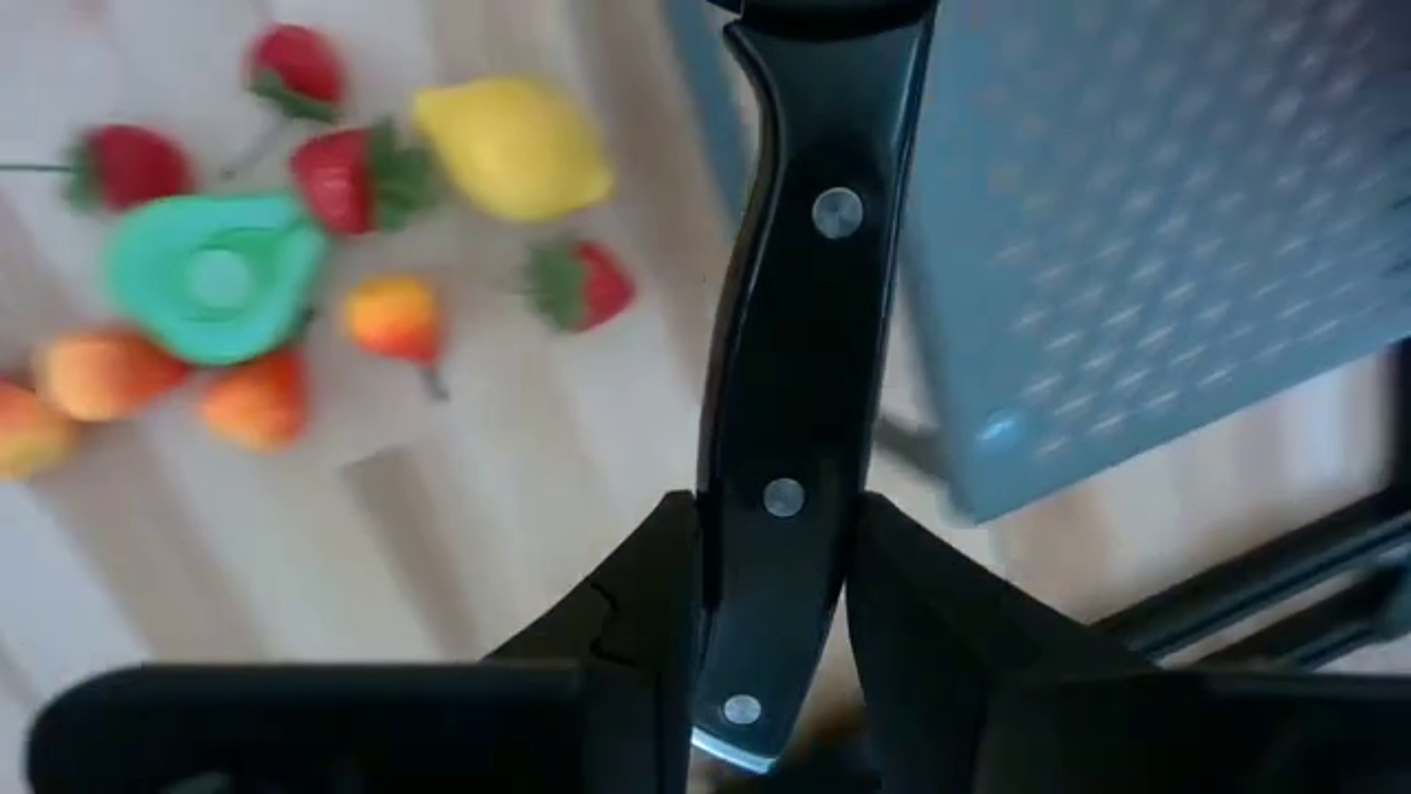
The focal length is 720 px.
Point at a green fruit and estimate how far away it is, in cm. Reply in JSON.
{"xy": [217, 256], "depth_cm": 21.5}
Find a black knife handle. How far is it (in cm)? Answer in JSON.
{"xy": [805, 301], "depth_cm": 8.4}
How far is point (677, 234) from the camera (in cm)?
26.9
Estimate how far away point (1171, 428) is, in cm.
17.2
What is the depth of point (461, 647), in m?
0.287
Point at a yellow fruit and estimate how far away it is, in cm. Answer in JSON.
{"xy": [508, 129], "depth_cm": 21.7}
